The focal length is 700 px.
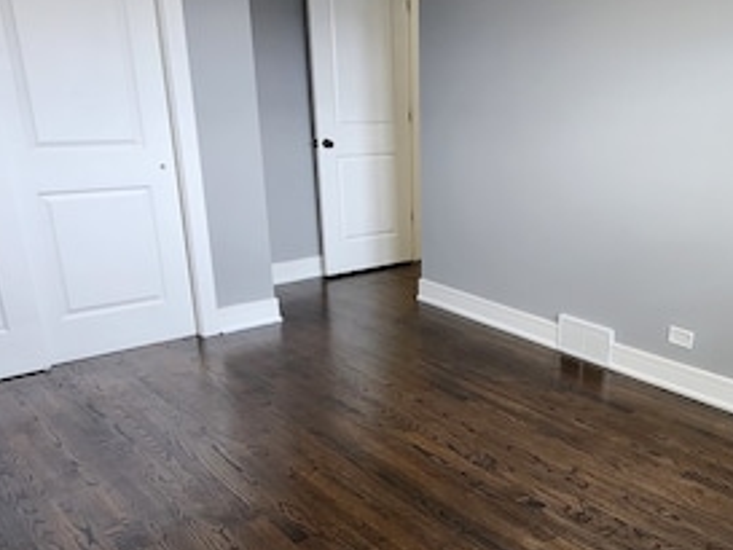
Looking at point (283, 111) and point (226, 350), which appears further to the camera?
point (283, 111)

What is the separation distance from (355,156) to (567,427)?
3.04 meters

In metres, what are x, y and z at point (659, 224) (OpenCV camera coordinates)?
(1.43, -0.25, 3.19)

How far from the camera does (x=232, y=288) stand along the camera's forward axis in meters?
4.34

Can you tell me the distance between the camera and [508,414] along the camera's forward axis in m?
3.07

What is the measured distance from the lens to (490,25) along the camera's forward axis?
3964 mm

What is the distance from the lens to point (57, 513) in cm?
256

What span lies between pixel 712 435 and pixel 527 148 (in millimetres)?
1864

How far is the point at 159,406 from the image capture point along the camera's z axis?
3.36 m

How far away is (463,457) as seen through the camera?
8.92 feet

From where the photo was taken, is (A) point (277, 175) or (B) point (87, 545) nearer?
(B) point (87, 545)

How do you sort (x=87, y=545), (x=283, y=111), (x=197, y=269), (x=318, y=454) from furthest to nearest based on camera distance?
(x=283, y=111) → (x=197, y=269) → (x=318, y=454) → (x=87, y=545)

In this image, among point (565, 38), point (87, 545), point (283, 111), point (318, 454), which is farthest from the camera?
point (283, 111)

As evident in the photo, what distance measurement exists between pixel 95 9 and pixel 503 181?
216cm

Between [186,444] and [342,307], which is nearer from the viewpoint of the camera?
[186,444]

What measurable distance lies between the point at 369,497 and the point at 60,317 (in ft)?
7.05

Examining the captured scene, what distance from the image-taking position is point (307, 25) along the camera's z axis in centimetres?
504

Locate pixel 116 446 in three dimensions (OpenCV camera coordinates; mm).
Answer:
(-958, 713, 3003)

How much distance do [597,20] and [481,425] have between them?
2.02 m

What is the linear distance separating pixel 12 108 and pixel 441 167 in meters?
2.21

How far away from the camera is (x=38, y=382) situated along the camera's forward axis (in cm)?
372

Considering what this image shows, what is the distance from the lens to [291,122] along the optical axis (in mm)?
5193

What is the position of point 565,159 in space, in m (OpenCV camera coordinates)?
(1.08, -0.60, 3.63)
